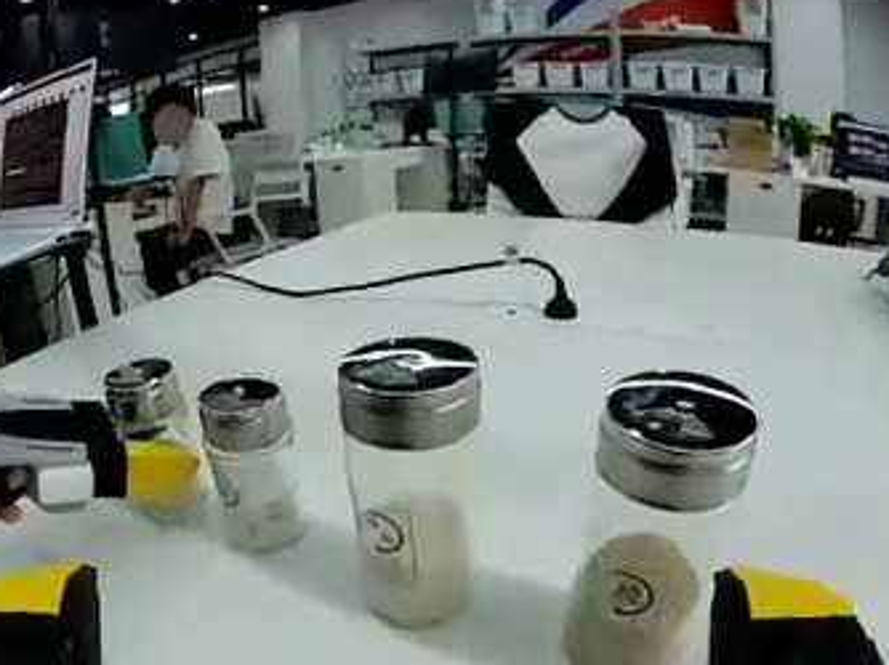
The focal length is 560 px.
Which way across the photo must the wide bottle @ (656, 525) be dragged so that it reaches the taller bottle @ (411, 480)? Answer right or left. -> left
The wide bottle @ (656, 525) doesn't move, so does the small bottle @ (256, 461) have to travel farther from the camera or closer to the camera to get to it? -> closer
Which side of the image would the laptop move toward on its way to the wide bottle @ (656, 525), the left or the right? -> right
